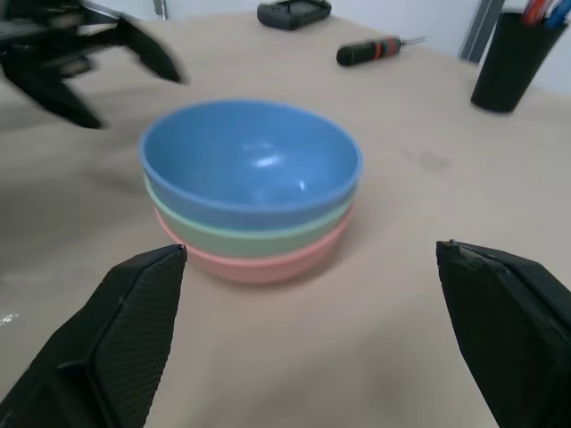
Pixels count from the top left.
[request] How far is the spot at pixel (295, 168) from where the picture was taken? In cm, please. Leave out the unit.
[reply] 28.4
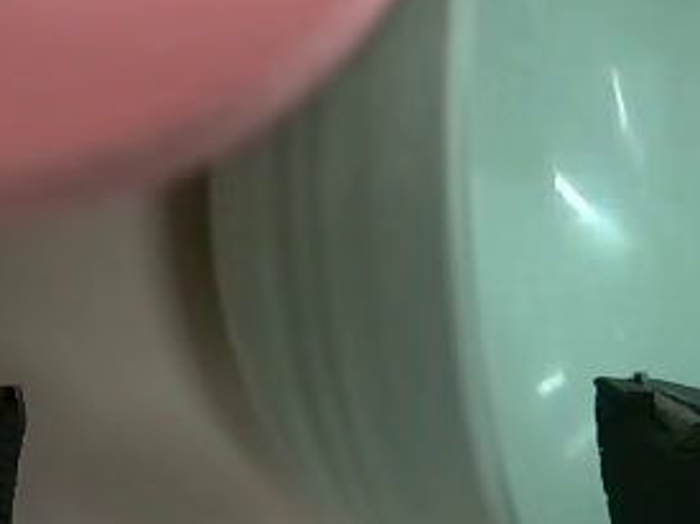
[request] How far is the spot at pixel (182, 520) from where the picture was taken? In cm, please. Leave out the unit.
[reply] 13.8
